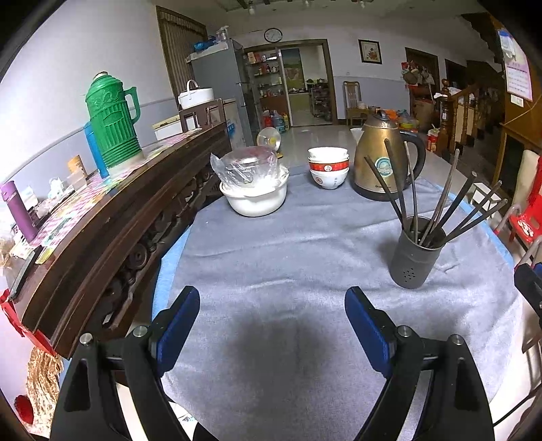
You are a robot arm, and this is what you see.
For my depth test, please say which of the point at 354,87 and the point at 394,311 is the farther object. the point at 354,87
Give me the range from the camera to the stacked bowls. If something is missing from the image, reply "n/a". 52.2 centimeters
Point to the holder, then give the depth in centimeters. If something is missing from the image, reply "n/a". 415,253, 25.0 centimeters
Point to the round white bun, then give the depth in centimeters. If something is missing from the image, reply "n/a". n/a
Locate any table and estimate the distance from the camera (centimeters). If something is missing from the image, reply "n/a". 288,244, 43.6 centimeters
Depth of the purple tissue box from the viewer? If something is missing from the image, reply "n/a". n/a
